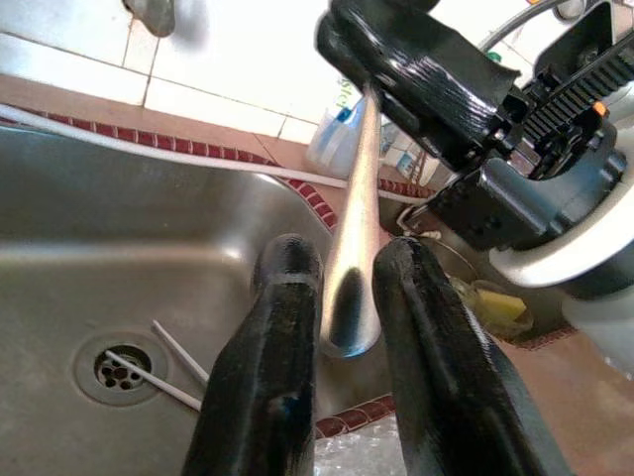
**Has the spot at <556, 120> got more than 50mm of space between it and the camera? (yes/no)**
yes

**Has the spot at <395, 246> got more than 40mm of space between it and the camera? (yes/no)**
yes

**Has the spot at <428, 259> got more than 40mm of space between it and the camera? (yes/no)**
yes

